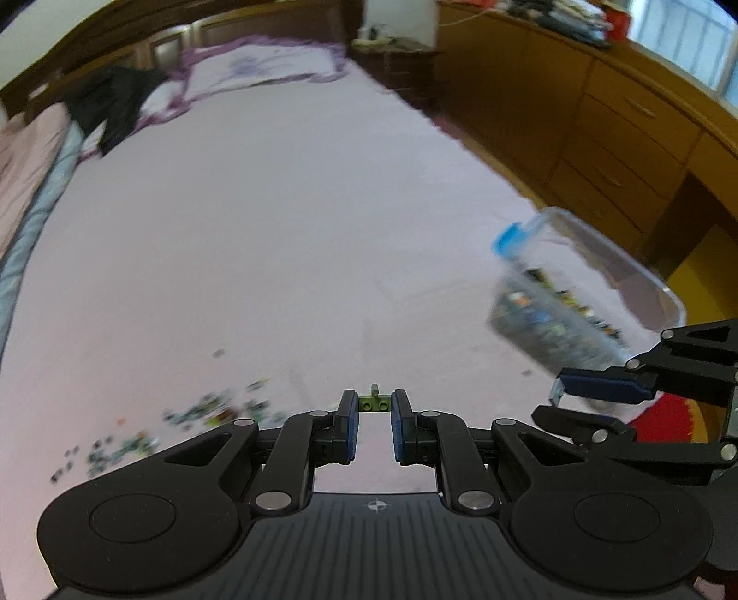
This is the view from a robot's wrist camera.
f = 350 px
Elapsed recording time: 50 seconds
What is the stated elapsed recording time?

50 seconds.

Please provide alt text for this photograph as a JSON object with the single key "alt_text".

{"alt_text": "A black robotic gripper holds a small green piece above a bed with a pale sheet, where small loose pieces and a clear plastic container rest."}

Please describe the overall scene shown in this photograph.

The photograph shows a bed covered with a pale sheet, with a wooden headboard at the far end and wooden cabinets along the right side. Small loose pieces are scattered on the sheet, and a transparent container with more pieces inside stands near the right edge. In the foreground, a black gripper holds a small green piece between its two fingertips.

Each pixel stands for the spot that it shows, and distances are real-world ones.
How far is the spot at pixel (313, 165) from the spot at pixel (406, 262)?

36 cm

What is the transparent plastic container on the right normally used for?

Storing small items.

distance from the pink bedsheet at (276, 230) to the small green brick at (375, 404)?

51 cm

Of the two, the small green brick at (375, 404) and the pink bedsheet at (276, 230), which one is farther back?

the pink bedsheet

